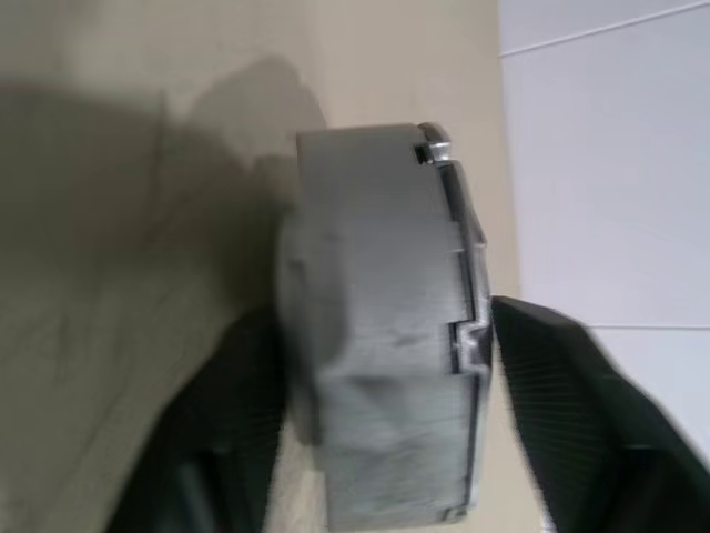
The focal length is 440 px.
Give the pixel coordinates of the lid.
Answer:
(383, 334)

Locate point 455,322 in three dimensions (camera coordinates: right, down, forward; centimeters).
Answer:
(1.8, 0.9, 7.6)

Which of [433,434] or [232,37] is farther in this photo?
[232,37]

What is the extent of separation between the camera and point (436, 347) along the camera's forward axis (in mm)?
76

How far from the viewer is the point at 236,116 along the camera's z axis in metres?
0.112

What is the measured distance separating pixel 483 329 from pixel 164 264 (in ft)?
0.216

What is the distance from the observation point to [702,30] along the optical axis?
1.444 feet

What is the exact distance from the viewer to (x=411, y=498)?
9.2cm

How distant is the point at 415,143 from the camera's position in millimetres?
94

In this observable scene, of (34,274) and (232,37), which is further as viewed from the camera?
(232,37)

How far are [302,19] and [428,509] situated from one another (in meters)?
0.149

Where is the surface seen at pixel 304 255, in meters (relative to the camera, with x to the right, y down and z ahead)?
(-0.009, -0.002, 0.079)

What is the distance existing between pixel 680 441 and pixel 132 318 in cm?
9.6

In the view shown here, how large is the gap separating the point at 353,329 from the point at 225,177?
5.8cm

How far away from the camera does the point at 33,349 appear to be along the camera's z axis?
0.072m

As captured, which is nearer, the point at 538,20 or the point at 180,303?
the point at 180,303

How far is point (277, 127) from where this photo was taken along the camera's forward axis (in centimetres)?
12.9

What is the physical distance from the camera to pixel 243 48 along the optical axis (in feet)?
0.382
